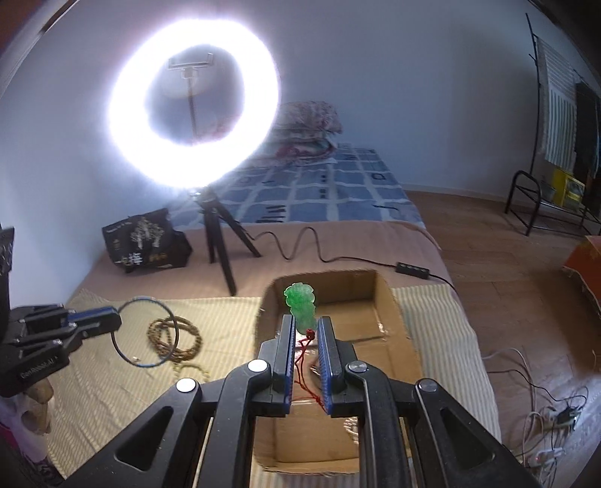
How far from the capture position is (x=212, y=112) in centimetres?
123.9

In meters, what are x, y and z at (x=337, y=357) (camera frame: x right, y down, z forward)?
(0.014, 0.036, 0.081)

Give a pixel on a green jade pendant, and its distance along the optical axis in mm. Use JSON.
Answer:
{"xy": [301, 306], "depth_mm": 129}

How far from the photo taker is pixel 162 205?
908 millimetres

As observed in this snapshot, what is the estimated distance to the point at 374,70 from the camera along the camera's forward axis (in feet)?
3.482

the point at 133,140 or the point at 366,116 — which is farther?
the point at 366,116

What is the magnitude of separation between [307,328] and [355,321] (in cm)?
22.9

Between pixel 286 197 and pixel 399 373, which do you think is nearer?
pixel 399 373

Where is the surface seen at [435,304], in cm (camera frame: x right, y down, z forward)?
(22.6, 7.5, 34.2)

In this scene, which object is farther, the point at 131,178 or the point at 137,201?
the point at 137,201

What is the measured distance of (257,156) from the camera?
3.513ft

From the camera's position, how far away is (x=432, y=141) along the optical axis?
129.2 centimetres

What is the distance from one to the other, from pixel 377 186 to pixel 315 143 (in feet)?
1.335

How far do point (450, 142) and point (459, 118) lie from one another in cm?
21.0

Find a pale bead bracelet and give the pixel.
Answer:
(190, 370)

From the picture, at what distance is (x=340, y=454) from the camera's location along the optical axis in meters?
0.187

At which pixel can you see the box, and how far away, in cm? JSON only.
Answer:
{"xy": [395, 312], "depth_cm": 27.9}

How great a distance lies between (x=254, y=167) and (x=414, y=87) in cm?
119.8

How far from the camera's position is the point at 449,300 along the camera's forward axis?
0.345 m

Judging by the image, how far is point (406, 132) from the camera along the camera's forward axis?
1.302 meters
